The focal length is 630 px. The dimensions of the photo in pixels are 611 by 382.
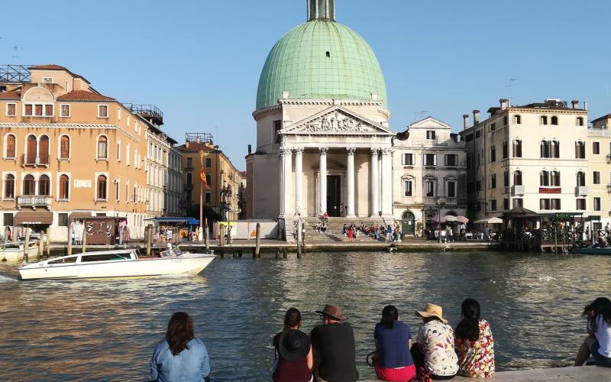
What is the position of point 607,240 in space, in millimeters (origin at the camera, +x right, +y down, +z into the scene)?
(23231, 3789, 48281)

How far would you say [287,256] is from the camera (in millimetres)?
40375

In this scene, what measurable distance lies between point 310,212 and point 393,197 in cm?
852

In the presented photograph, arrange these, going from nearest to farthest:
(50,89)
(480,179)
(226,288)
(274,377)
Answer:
(274,377) → (226,288) → (50,89) → (480,179)

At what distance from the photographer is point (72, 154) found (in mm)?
47469

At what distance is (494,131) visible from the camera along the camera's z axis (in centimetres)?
5806

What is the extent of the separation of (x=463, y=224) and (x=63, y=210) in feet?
113

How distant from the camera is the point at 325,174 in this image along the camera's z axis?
53.9m

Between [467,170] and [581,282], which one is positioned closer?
[581,282]

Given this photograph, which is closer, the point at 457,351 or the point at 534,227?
the point at 457,351

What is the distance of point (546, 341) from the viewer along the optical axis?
14305mm

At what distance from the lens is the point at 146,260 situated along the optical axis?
2697 cm

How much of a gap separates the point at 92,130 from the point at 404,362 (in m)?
43.6

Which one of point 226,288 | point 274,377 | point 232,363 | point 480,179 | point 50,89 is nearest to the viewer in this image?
point 274,377

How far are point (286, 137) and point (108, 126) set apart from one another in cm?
1458

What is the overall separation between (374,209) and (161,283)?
30.2 meters

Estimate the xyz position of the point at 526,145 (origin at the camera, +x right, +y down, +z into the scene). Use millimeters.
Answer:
(19602, -4029, 55656)

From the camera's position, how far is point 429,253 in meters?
43.2

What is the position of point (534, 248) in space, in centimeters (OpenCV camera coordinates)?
(1705, 430, 4678)

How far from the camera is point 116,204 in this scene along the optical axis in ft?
159

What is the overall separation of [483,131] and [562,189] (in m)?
9.17

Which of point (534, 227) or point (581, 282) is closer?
point (581, 282)

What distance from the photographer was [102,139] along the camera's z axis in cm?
4781
